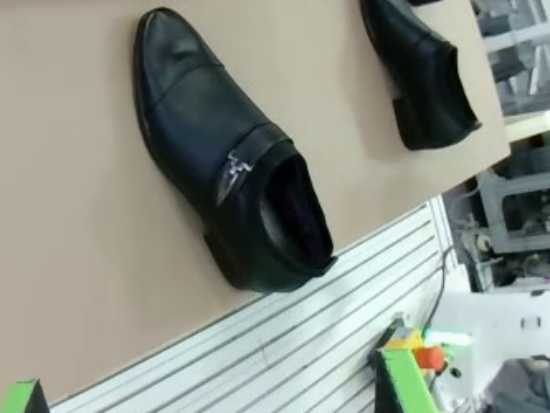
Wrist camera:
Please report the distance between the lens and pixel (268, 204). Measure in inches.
19.7 inches

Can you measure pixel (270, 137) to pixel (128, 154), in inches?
4.7 inches

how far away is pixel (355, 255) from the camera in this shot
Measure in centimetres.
91.6 centimetres

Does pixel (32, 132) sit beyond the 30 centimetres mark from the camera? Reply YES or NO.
YES

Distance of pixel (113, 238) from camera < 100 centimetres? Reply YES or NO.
YES

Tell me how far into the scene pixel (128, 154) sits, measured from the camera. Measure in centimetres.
49.5 centimetres

